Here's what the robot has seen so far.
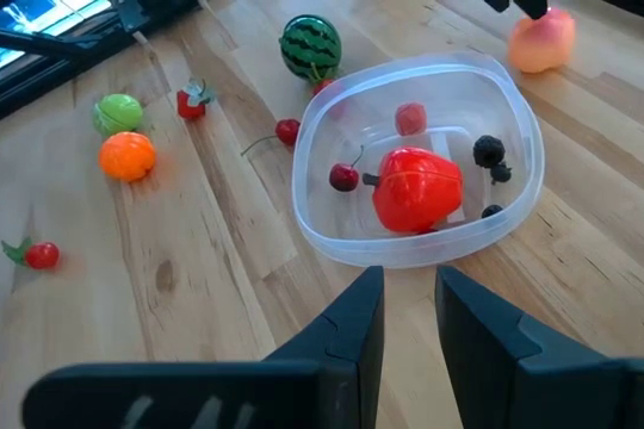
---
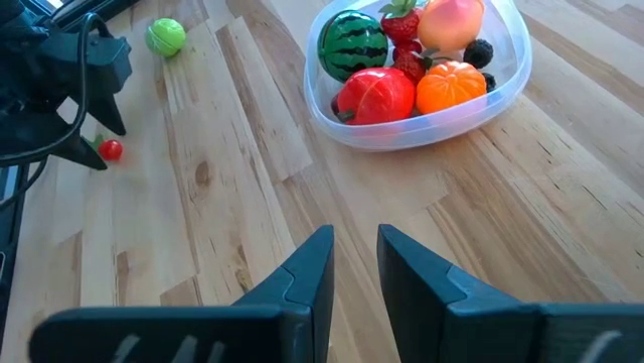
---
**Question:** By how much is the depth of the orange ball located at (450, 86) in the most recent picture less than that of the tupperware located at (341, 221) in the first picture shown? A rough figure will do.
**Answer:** 6 cm.

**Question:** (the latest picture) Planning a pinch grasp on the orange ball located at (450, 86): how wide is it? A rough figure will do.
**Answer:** 5 cm.

